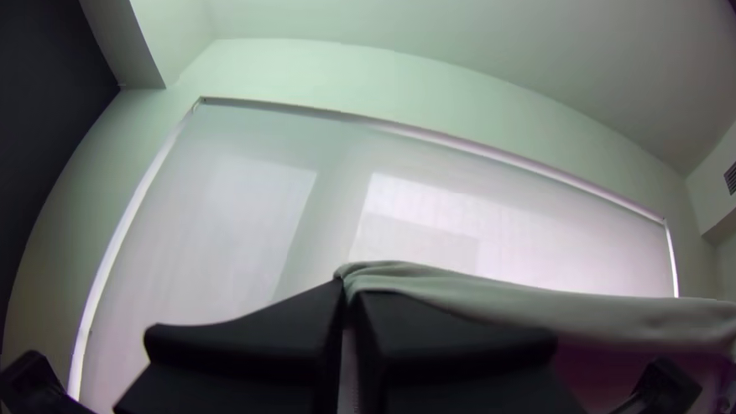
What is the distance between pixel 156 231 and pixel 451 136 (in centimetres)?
85.4

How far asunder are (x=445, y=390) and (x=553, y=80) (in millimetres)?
1240

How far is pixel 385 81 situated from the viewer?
91.4cm

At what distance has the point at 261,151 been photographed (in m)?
0.750

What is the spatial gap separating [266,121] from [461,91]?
2.158 ft

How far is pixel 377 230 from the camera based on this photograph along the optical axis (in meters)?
0.651

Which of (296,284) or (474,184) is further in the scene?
(474,184)

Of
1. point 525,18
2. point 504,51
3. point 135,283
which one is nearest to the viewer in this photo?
point 135,283

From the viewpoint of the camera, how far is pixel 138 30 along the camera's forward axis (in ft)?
2.240

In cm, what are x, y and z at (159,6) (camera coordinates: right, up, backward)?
(-80.3, 80.9, -70.9)

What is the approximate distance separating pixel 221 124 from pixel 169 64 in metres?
0.509

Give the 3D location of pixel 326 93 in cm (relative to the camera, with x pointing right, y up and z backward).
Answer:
(-13.0, 36.2, -86.7)

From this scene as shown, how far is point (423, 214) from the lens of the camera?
677 millimetres

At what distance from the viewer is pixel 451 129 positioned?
81.4cm

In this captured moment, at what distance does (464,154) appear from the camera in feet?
2.553

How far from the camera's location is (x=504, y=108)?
89.1 cm

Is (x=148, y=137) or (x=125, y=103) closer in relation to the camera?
(x=148, y=137)

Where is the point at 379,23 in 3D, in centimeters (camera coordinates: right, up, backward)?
(5.5, 68.2, -92.7)

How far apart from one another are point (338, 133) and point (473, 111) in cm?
44.8

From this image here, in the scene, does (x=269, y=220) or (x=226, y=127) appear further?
(x=226, y=127)

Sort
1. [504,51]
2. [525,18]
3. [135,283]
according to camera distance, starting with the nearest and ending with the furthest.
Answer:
[135,283] → [525,18] → [504,51]

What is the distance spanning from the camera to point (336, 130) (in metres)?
0.799

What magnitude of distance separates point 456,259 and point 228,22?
4.308 ft
